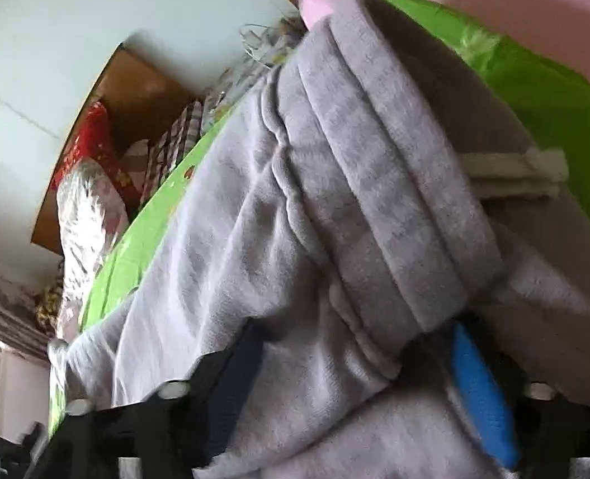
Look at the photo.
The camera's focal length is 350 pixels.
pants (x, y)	(297, 270)
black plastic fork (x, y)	not in this picture
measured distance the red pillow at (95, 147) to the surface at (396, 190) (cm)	166.8
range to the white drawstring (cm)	9.3
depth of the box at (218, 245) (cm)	not in view
